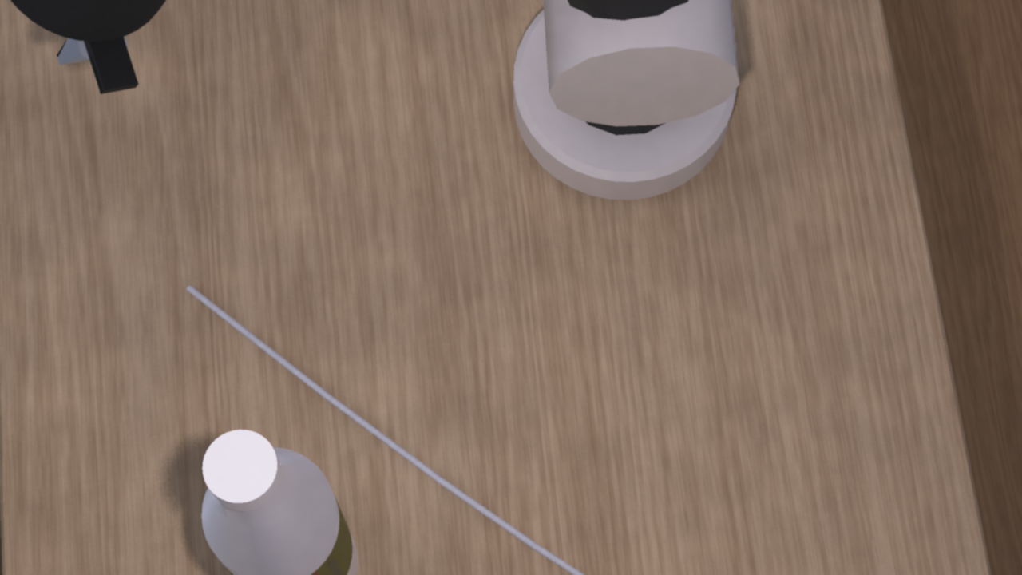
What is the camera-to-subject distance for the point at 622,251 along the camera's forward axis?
1.013 m

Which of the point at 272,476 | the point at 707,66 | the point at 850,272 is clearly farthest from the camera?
the point at 850,272

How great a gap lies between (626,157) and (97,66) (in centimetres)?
29.5

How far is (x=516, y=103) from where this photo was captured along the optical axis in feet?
3.316

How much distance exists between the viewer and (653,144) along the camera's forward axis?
996 millimetres

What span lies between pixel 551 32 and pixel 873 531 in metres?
0.311

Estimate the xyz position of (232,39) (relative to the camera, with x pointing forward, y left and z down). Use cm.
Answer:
(105.3, 15.9, -14.2)

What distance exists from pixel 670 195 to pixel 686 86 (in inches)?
5.06

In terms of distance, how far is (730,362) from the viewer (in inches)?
39.12

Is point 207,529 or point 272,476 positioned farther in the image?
point 207,529

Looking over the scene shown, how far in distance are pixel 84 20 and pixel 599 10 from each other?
236 millimetres

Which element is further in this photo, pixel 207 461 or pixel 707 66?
pixel 707 66

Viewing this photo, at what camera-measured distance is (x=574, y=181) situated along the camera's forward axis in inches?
39.77

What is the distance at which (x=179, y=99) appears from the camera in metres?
1.041

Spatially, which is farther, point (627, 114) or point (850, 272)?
point (850, 272)

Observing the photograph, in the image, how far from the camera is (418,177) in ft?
3.369

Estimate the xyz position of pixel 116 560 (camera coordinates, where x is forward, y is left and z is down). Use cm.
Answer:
(95.9, 20.6, 14.2)

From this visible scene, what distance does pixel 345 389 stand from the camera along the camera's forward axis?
3.242 ft

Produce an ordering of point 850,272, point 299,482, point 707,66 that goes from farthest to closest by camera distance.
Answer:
point 850,272
point 707,66
point 299,482

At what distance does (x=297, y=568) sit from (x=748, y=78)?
40.5 cm

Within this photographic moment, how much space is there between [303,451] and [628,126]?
24.5 centimetres

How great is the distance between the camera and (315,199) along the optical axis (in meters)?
1.023

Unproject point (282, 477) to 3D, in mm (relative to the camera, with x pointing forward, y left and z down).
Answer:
(760, 94, 79)
